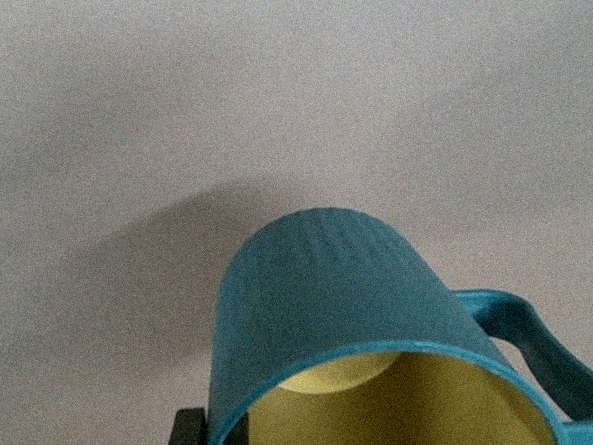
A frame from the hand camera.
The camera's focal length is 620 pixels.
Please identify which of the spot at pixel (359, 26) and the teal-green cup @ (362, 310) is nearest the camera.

the teal-green cup @ (362, 310)

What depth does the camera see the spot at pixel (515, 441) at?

16.7 cm

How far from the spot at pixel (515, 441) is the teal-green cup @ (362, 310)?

6.0 cm

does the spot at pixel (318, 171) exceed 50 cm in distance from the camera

no

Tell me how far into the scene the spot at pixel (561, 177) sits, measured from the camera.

34.1 cm

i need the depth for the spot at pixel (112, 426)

36.0 cm

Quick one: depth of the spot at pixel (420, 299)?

15.7 cm

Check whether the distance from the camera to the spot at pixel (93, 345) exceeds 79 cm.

no

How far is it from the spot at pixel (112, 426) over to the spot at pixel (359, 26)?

26.4 cm

